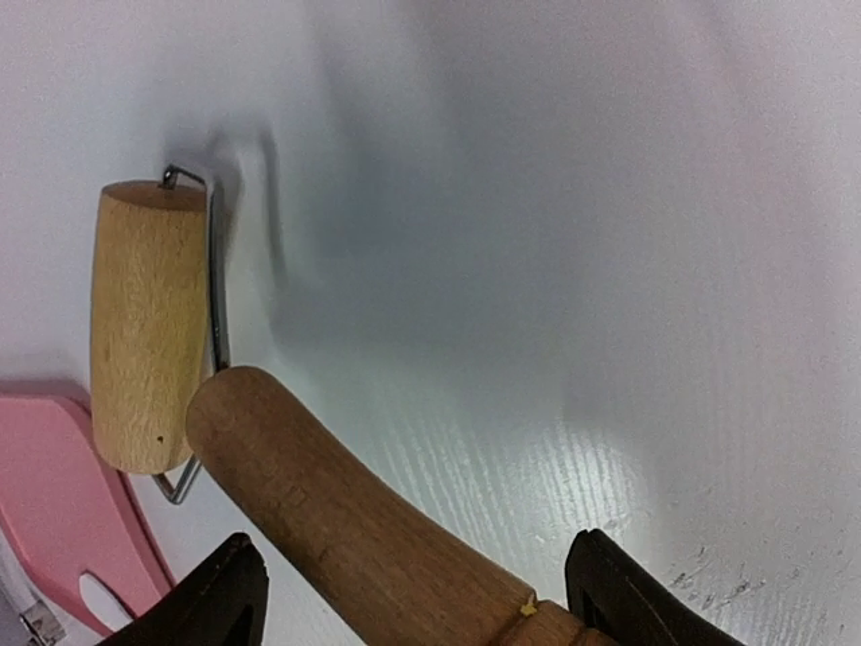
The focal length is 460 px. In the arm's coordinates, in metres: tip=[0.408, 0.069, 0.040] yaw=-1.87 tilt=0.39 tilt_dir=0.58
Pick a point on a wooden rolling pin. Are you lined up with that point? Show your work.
Wooden rolling pin: pixel (408, 584)
Spot straight below the gripper: (431, 555)
Gap right in the picture ≈ 0.002 m
Gap up in the picture ≈ 0.008 m, ignoring height (the point only appears below the landing spot because of the viewpoint)
Picture right, in the arm's axes = (cos(yaw), sin(yaw)) = (cos(-1.87), sin(-1.87)) = (-0.295, -0.956)
Picture up, in the arm's axes = (-sin(yaw), cos(yaw)) = (0.956, -0.295)
Move = gap right * picture right + gap up * picture up = 0.002 * (-0.295, -0.956) + 0.008 * (0.956, -0.295) = (0.007, -0.004) m
Goal = tip + move = (0.408, 0.069) + (0.007, -0.004) = (0.415, 0.065) m
Length of the move = sqrt(0.007^2 + (-0.004)^2) = 0.008 m
Lined up (within 0.02 m)? 0.008 < 0.02, so yes
